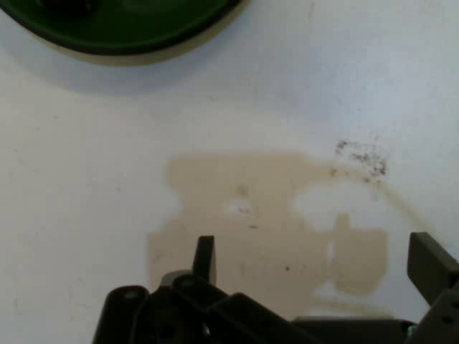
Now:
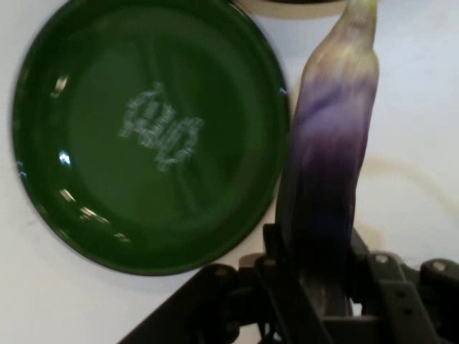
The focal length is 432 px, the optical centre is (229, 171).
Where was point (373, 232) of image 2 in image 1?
[326, 97]
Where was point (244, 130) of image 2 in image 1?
out of view
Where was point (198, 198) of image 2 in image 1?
out of view
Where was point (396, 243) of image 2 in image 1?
[345, 118]
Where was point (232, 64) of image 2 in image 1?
out of view
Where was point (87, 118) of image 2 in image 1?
out of view
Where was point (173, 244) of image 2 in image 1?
[98, 24]
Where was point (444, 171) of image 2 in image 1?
[427, 55]
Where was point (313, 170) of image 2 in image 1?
out of view
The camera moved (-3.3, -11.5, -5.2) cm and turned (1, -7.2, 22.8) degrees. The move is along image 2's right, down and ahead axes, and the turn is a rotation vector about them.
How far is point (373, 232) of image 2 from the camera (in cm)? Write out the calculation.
Same point in image 1: (326, 97)
Lens distortion: small
With the camera's turn undone = (326, 97) rotated by (-1, 7.2, -22.8) degrees = (347, 59)
Shift in y = 59 − 232 = -173 px
Pixels from centre = 59 − 171 = -112 px
Depth = (focal length × move down − pixels from centre × move ahead) ÷ shift = (432 × (-11.5) − (-112) × (-5.2)) ÷ (-173) = (-4968 − 582.4) ÷ (-173) = -5550.4 ÷ (-173) = 32.1 cm
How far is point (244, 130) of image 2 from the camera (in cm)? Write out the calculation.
Same point in image 1: out of view, so can't triangulate
Depth by eye ≈ 32.8 cm
